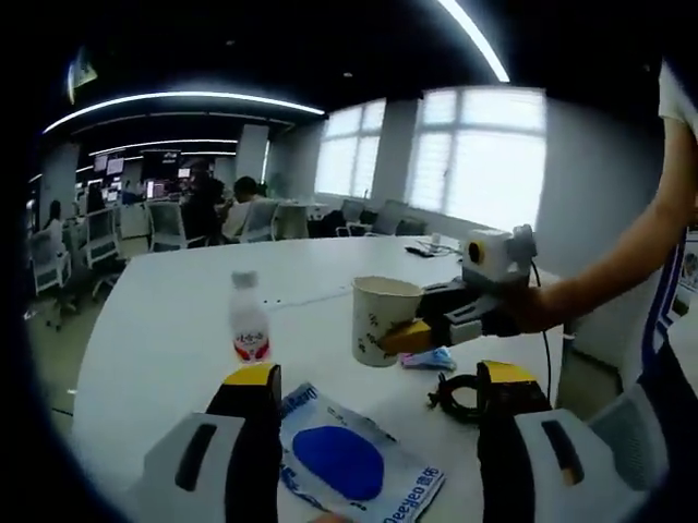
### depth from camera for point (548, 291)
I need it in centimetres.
21.6 centimetres

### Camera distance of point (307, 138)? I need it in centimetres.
461.9 centimetres

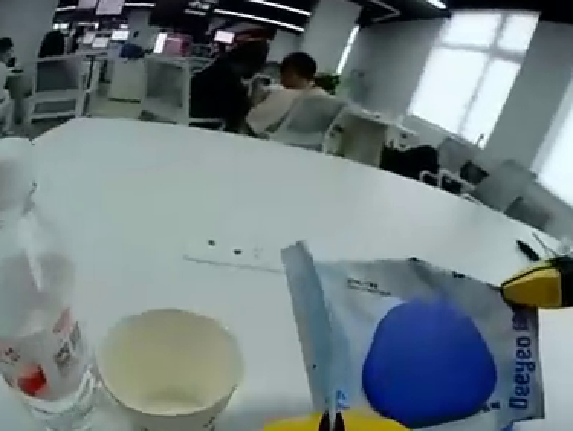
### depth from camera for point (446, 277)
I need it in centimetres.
19.2 centimetres

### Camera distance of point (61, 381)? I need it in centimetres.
11.1 centimetres

